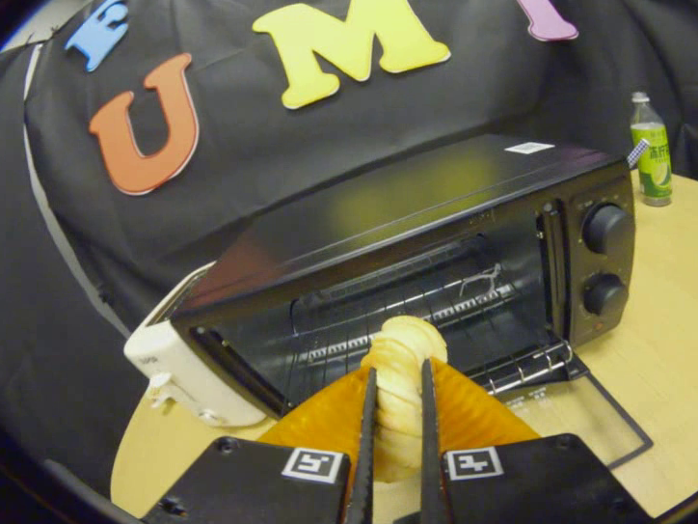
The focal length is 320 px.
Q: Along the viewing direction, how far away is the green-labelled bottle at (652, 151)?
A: 26.1cm
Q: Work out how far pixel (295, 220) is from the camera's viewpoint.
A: 27.2cm
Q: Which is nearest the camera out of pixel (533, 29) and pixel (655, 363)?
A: pixel (655, 363)
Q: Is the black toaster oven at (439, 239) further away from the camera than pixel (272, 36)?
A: no
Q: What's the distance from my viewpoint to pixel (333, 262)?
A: 15.6cm
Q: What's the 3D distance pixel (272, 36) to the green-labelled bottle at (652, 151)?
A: 72.2cm
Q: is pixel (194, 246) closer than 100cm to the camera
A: yes
